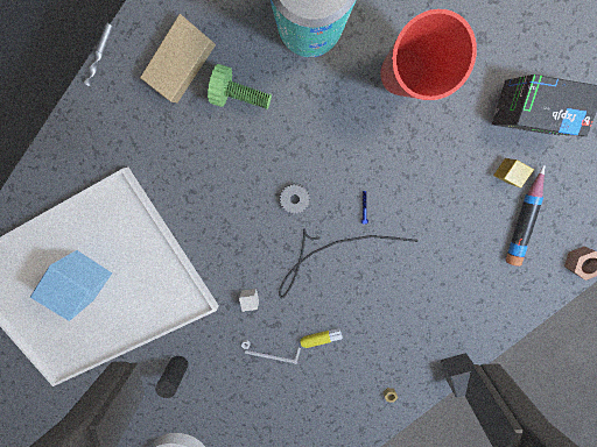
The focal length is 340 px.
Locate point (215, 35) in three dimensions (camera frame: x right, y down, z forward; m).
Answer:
(-0.085, -0.191, 0.343)

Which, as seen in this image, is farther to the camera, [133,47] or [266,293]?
[266,293]

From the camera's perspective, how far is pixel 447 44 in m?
0.29

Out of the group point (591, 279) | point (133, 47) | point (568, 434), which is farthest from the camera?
point (568, 434)

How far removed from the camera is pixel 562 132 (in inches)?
12.69

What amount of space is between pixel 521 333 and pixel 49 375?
63.0 cm

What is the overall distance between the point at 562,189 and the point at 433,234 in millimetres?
150

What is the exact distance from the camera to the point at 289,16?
23.2 cm

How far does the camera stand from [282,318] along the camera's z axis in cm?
43.7

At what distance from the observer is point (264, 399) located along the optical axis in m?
0.47

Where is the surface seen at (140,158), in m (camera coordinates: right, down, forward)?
(-0.178, -0.073, 0.380)

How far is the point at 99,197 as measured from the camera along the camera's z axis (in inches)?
15.38

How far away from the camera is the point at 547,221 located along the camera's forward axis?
1.297ft

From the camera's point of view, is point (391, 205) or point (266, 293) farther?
point (266, 293)

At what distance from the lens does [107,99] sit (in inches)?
14.27

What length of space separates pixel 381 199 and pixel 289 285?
153 mm

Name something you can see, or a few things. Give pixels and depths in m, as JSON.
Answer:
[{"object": "cube", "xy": [248, 299], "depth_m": 0.409}, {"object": "cup", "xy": [430, 56], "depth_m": 0.325}, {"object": "bolt", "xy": [364, 208], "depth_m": 0.387}, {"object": "can", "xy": [310, 23], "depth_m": 0.233}, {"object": "box", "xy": [177, 59], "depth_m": 0.331}, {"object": "gear", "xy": [290, 204], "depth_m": 0.383}]

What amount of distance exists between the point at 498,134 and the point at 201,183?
1.094 ft
